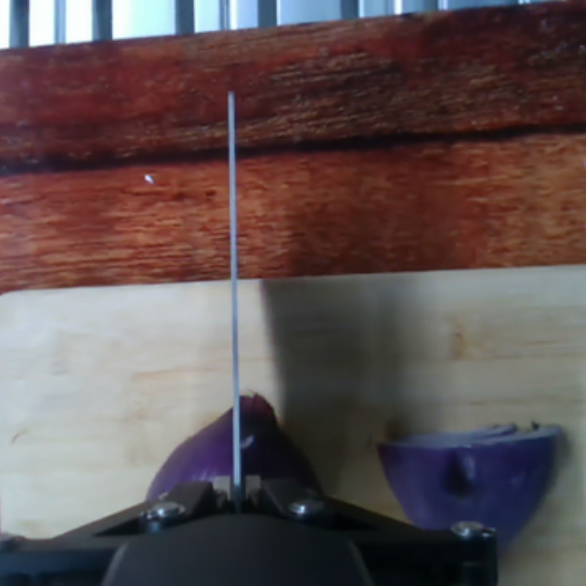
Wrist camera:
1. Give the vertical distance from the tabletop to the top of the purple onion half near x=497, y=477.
4.9 cm
